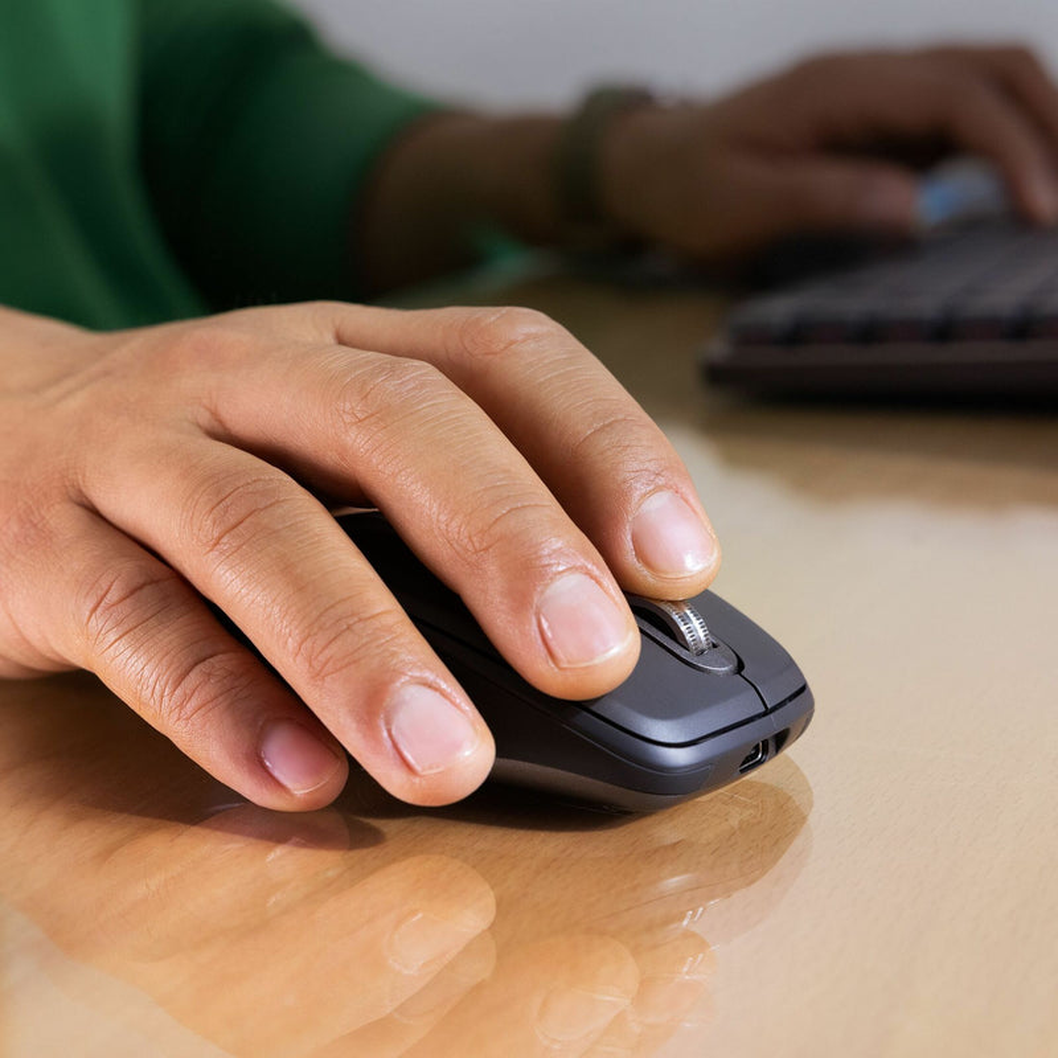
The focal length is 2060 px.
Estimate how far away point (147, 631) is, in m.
0.330
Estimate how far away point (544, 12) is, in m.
0.910
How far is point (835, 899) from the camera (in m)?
0.306
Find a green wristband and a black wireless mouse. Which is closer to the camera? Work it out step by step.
Green wristband: at (587, 164), depth ≈ 64.1 cm
Black wireless mouse: at (631, 726), depth ≈ 31.5 cm
Comparison: 31.5 < 64.1
Closer to the camera: black wireless mouse
